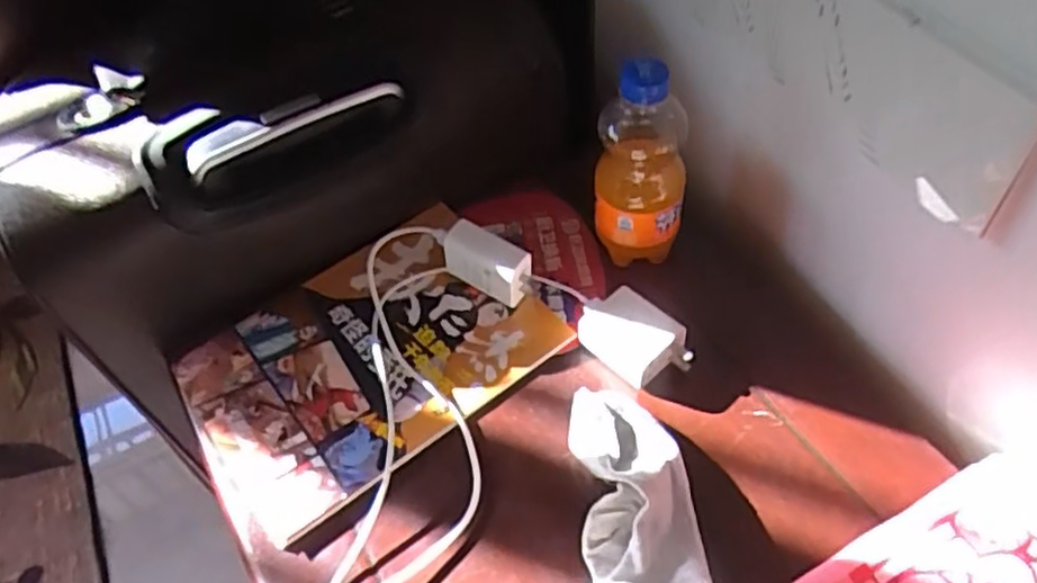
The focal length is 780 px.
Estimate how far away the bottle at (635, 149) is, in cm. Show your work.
Edges: (643, 56), (638, 260)
Physical span ≈ 14.0 cm
Span in the image = sqrt((643 - 638)^2 + (260 - 56)^2) = 204 px
Depth = focal length * physical span / span in the image = 780 * 14.0 / 204 = 53.5 cm
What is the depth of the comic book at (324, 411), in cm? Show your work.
Edges: (236, 531), (549, 307)
Physical span ≈ 27.0 cm
Span in the image = sqrt((549 - 236)^2 + (531 - 307)^2) = 385 px
Depth = focal length * physical span / span in the image = 780 * 27.0 / 385 = 54.7 cm
